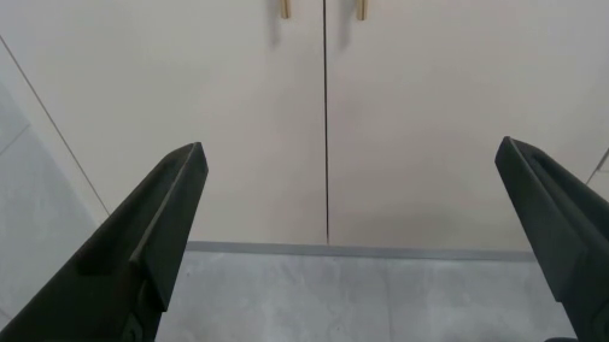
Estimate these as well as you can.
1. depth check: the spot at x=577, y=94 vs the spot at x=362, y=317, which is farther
The spot at x=362, y=317
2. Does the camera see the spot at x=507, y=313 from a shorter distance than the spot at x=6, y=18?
No
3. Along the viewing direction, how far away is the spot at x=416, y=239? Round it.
27 inches
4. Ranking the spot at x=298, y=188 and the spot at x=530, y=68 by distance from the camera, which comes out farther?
The spot at x=298, y=188
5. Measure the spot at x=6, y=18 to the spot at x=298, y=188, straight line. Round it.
16 inches
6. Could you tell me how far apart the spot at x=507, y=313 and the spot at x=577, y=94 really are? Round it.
18 inches
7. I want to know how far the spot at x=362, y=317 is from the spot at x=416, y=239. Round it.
7 inches
